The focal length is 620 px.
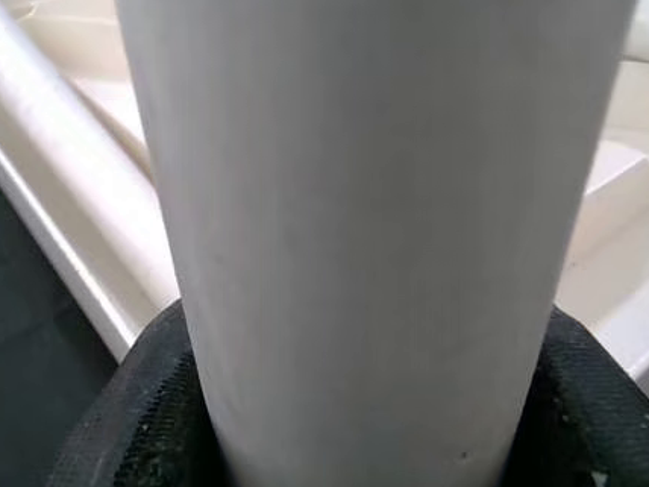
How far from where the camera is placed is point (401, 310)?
50mm

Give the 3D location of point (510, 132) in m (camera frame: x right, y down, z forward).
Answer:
(0.014, -0.009, 0.048)

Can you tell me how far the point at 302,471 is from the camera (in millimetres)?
58

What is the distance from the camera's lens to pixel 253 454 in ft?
0.199

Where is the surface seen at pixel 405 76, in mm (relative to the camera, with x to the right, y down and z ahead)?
(6, -12, 44)

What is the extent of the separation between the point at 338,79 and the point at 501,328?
25mm

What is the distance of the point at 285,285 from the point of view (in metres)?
0.050

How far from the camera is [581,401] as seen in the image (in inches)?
2.48

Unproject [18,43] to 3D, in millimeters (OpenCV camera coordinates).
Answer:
(-157, -103, 303)

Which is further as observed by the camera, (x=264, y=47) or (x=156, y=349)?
(x=156, y=349)

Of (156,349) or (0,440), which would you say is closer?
(156,349)

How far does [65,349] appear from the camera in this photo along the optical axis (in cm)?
21.7

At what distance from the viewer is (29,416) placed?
19.5 centimetres

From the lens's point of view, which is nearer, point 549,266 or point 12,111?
point 549,266

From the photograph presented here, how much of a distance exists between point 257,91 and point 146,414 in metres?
0.035

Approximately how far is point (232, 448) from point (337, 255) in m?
0.027

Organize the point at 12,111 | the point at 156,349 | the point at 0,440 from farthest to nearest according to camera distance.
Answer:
the point at 12,111 > the point at 0,440 > the point at 156,349

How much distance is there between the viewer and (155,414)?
0.202 ft

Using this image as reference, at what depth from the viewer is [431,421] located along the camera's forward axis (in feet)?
0.181

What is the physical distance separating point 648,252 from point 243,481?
8.83 inches

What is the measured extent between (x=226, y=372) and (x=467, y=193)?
0.090 ft

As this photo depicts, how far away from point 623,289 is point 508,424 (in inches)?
7.27

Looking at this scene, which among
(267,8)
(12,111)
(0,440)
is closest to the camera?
(267,8)
